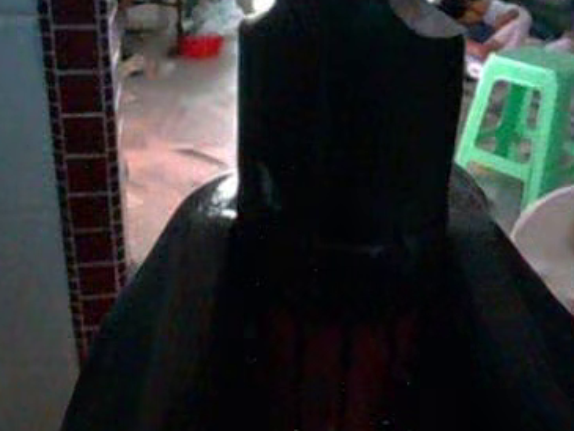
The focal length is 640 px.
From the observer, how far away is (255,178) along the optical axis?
0.224ft

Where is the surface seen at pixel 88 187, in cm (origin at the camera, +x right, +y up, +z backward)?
(-22.6, 3.2, -72.1)

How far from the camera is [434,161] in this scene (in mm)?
65

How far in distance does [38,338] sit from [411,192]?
840 millimetres

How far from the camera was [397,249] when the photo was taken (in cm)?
6.7

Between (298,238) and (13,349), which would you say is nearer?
(298,238)

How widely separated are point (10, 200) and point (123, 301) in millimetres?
710

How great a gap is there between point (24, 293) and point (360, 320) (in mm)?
789

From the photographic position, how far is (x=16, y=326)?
80.6cm

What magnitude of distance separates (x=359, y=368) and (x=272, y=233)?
0.061 feet

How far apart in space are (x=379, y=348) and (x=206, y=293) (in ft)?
0.067

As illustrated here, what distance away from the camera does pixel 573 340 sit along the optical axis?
0.206 ft

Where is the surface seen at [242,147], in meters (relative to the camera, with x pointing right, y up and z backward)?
(-0.005, 0.007, -0.069)

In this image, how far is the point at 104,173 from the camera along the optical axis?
71.7cm

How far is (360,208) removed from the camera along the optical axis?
64 millimetres

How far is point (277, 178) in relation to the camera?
66 millimetres

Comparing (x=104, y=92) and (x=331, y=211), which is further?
(x=104, y=92)

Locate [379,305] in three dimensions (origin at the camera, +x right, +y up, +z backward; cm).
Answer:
(1.0, -1.0, -6.9)

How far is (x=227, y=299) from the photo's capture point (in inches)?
2.72
